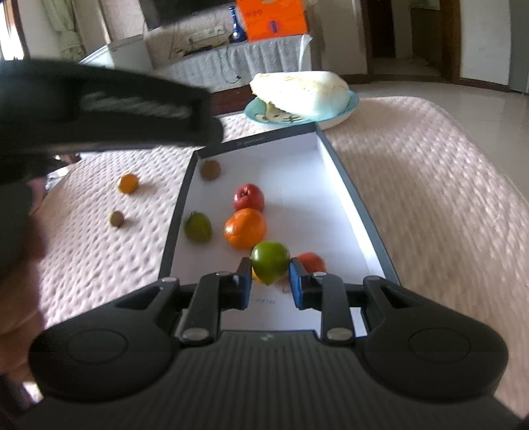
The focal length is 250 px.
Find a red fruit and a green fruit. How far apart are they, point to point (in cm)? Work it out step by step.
Red fruit: pixel (248, 196), depth ~ 24.4 cm
Green fruit: pixel (270, 257), depth ~ 14.5 cm
Offset in the image plane ~ 4.5 cm
Depth offset = 24.4 - 14.5 = 9.9 cm
Straight-line distance = sqrt(offset in the image plane**2 + depth offset**2) = sqrt(4.5**2 + 9.9**2) = 10.9 cm
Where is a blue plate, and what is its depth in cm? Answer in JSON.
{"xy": [256, 109], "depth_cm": 44.3}
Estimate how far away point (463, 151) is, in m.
0.272
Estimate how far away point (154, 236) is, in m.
0.279
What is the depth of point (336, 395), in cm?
3.6
